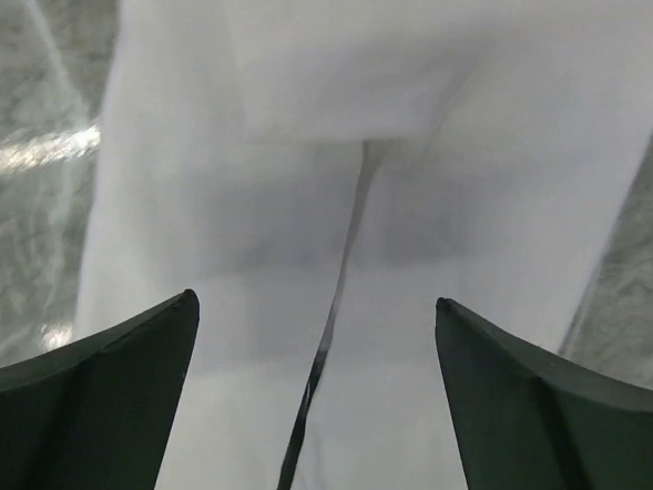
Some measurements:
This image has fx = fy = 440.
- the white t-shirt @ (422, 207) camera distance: 190 millimeters
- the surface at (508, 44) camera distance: 180 millimeters
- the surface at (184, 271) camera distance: 184 millimeters
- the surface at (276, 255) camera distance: 185 millimeters
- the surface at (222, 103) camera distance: 173 millimeters
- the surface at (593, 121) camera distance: 201 millimeters
